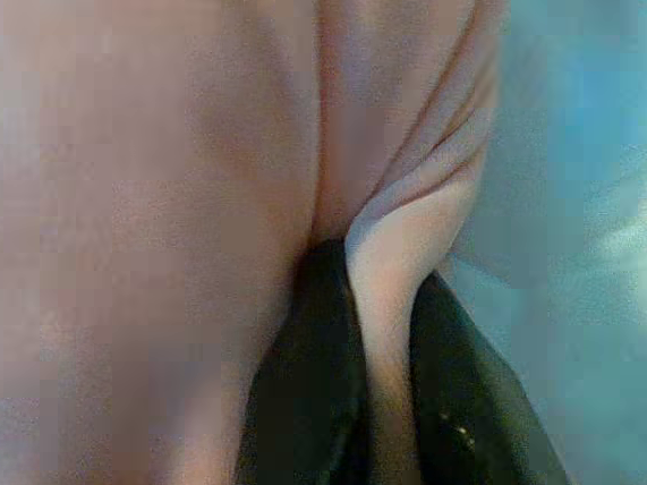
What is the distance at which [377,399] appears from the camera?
0.062 m

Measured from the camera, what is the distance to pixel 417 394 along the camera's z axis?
61 mm

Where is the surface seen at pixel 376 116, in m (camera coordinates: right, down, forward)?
(0.008, -0.020, 0.073)

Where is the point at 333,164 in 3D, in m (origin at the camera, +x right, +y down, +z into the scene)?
(0.002, -0.013, 0.078)

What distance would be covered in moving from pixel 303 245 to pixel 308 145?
0.059 feet

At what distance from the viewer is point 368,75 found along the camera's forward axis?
7.1 centimetres

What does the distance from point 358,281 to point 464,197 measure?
26mm

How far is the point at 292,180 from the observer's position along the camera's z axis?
0.250ft

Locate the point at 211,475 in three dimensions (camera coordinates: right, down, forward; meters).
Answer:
(-0.016, 0.034, 0.068)

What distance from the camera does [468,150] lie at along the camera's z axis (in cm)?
8.1

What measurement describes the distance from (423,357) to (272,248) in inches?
1.19

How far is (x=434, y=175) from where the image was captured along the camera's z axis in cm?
8.0

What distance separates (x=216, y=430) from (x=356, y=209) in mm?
43

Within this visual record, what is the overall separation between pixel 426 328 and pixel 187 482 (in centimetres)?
4.2

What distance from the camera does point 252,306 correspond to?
74 millimetres

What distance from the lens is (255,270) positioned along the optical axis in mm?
75

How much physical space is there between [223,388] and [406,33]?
6.2 centimetres

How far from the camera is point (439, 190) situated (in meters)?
0.080
